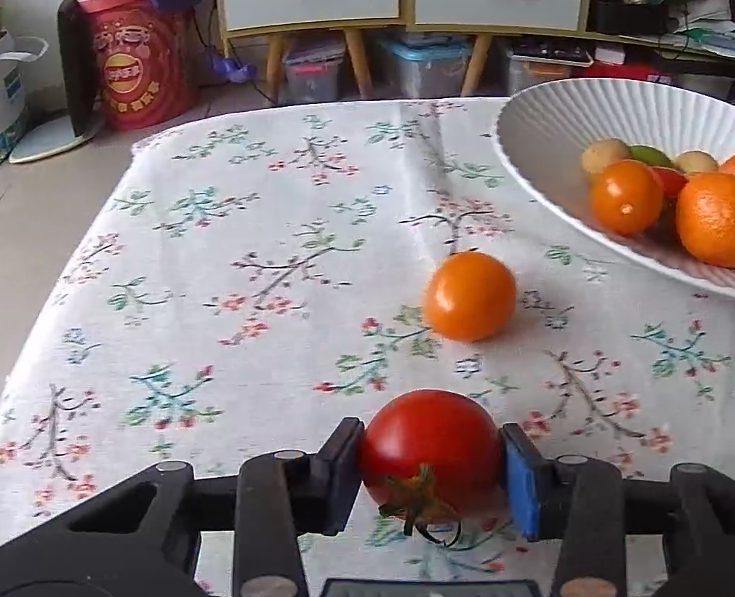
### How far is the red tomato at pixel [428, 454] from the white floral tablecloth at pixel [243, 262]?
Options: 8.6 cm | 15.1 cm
15.1 cm

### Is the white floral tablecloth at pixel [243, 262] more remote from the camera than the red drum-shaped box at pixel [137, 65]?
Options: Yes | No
No

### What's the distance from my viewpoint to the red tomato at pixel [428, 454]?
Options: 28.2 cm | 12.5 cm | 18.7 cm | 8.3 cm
12.5 cm

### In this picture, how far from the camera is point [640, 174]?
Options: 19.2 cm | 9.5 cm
19.2 cm

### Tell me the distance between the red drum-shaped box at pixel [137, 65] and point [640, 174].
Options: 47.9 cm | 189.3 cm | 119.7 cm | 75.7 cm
119.7 cm

